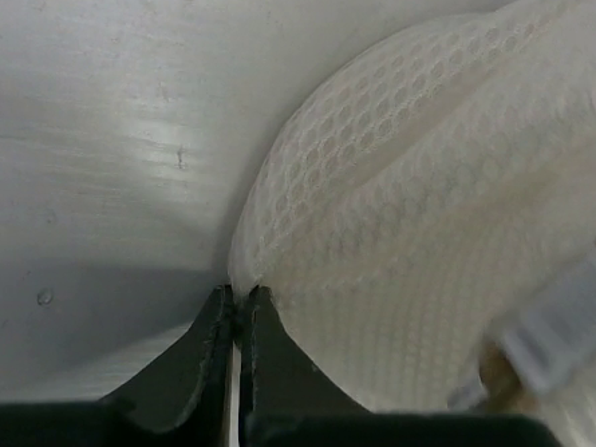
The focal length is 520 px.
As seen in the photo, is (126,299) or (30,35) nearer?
(30,35)

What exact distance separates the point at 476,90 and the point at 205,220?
8.7cm

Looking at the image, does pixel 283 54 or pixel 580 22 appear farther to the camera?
pixel 580 22

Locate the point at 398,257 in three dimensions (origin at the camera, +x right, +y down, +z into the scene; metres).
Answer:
(0.030, 0.010, 0.158)

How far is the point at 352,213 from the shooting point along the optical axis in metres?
0.147

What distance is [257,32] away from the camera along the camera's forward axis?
124mm

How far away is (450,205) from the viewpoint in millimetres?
156

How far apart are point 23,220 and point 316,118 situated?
0.075 m

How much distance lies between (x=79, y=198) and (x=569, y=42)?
0.149m

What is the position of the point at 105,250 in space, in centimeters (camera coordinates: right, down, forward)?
(-4.7, 0.7, 12.7)

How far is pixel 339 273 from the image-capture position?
0.153m

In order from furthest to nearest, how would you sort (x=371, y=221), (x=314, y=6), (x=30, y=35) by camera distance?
1. (x=371, y=221)
2. (x=314, y=6)
3. (x=30, y=35)

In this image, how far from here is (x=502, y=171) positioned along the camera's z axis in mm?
158

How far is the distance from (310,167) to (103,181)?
0.052 metres

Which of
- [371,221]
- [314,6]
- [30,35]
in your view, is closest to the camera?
[30,35]

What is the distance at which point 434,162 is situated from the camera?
0.151 meters

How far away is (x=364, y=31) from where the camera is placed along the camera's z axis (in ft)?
0.456

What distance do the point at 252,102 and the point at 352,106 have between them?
2.8cm

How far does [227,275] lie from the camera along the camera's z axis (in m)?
0.148

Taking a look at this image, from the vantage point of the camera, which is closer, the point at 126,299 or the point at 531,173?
the point at 126,299

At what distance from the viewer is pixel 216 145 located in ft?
0.428

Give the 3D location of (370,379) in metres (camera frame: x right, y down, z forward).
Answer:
(0.022, 0.048, 0.162)

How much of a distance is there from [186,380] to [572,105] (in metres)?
0.139
